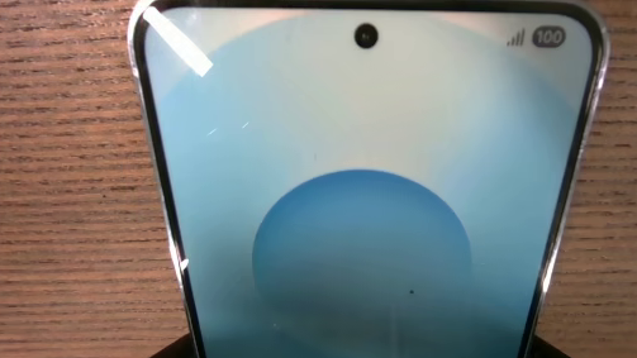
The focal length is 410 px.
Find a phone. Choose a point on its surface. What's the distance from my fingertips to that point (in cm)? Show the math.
Where the fingertips would meet: at (360, 353), depth: about 9.5 cm
Phone: at (367, 119), depth: about 6.9 cm
Forward = object depth - fingertip depth = 6.9 - 9.5 = -2.6 cm
Right of the fingertips: about 0.2 cm
Down from the fingertips: about -4.9 cm
Distance = sqrt(forward^2 + right^2 + down^2) = sqrt((-2.6)^2 + 0.2^2 + (-4.9)^2) = 5.6 cm
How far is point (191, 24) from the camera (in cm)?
6.3
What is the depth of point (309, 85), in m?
0.067
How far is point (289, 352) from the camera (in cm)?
8.9
